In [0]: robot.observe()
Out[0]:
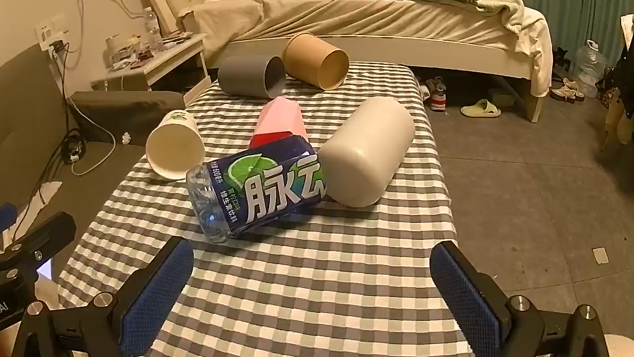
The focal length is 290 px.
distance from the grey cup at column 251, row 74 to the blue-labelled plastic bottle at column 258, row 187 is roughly 10.4 inches
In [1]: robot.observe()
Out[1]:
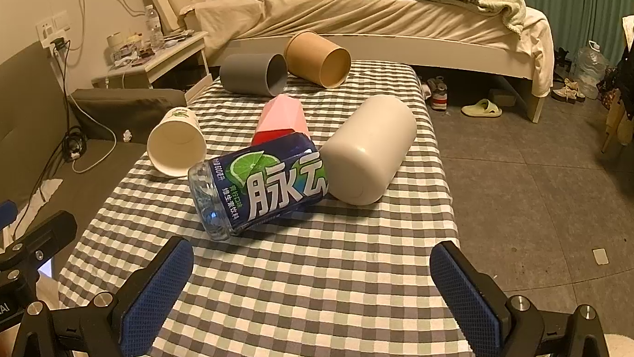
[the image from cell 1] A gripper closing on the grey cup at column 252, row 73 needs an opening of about 2.7 inches.
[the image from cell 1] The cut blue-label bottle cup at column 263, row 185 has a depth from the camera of 8.7 inches.
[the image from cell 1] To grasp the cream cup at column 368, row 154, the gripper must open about 2.6 inches.
